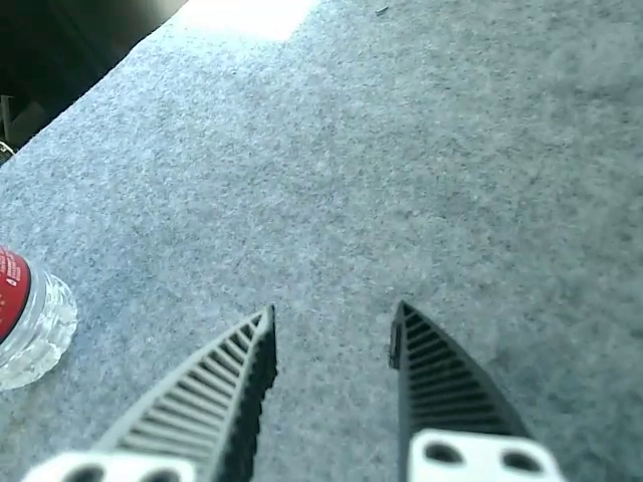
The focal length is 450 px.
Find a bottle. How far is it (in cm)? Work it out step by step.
Pixel: (24, 311)
Opposite edges: (39, 264), (39, 379)
Size in pixels = 379 - 264 = 115 px
Physical size ≈ 5.6 cm
Depth = focal length * physical size / size in pixels = 450 * 5.6 / 115 = 21.9 cm
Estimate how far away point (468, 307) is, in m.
0.179
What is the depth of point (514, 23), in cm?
25.5
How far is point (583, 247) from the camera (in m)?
0.178
